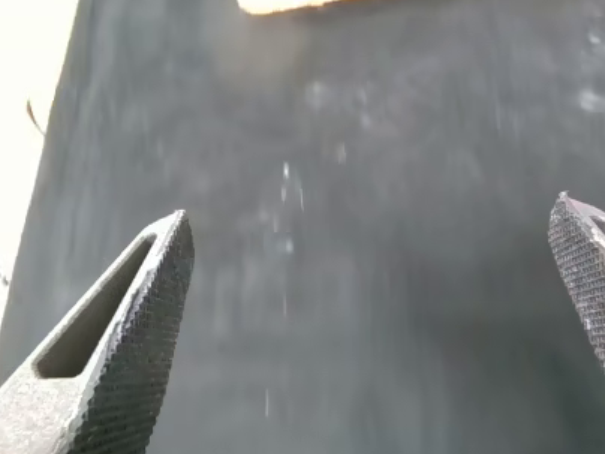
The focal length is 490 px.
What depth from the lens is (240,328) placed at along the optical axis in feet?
1.02

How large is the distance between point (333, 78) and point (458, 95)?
0.10 m

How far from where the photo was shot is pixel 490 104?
0.34 metres

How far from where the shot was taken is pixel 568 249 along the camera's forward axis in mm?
110

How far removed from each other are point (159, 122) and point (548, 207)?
305 millimetres

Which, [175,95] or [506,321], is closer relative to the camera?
[506,321]

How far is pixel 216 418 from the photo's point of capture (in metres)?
0.29

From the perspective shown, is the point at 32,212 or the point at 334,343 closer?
the point at 334,343

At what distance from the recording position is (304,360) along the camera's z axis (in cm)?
29.1

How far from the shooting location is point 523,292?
0.914 feet

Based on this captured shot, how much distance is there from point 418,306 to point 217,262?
138 millimetres

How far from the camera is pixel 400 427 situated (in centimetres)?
26.2

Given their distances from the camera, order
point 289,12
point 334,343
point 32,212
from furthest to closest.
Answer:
1. point 289,12
2. point 32,212
3. point 334,343

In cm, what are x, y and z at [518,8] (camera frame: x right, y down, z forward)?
(17.4, -17.5, 37.9)

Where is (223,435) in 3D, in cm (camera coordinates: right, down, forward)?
(-4.5, 12.1, 28.2)

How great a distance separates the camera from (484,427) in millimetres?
252

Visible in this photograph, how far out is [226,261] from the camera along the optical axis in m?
0.33

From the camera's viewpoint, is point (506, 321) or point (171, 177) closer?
point (506, 321)

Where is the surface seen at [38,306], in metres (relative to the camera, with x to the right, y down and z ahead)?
(-0.185, 0.056, 0.349)

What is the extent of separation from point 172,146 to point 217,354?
17.6 cm

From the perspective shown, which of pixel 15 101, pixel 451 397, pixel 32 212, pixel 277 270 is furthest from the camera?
pixel 15 101

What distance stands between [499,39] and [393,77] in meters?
0.09
